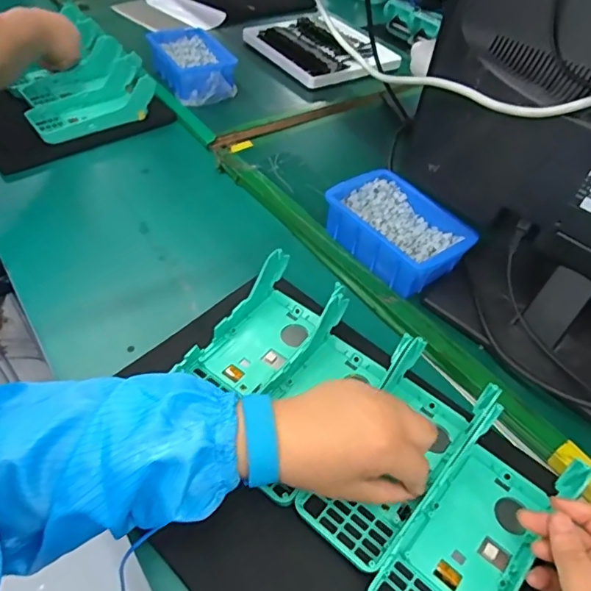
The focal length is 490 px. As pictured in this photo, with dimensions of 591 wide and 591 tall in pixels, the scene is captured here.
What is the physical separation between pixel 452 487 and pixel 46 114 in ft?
2.32

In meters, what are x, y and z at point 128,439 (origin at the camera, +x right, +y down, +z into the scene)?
(-0.107, 0.092, 0.315)

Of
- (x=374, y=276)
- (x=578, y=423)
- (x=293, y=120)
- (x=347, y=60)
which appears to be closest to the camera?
(x=578, y=423)

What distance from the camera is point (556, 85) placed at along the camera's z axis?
0.41 meters

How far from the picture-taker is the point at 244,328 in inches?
18.65

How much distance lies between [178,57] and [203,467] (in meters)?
0.70

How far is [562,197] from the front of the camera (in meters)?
0.42

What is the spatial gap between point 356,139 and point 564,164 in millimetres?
420

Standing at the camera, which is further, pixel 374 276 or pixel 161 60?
pixel 161 60

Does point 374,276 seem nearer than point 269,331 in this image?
No

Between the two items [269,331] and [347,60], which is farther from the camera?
[347,60]

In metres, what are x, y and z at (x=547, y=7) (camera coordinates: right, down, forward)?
(0.208, -0.237, 0.408)

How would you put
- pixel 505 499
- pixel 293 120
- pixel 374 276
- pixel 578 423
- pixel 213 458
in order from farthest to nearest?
pixel 293 120, pixel 374 276, pixel 578 423, pixel 505 499, pixel 213 458

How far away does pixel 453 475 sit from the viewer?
0.39 meters

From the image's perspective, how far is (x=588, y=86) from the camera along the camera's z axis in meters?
0.39

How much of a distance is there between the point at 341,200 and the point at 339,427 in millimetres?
297

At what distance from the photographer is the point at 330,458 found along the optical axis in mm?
320

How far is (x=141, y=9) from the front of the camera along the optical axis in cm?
104.1

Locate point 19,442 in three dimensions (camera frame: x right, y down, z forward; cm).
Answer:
(-17.5, 9.4, 31.4)

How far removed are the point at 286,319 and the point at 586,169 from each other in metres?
0.29

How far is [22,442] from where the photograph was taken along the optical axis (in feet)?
1.03

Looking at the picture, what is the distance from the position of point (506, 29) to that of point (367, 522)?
426 mm

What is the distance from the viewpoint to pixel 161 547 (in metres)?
0.35
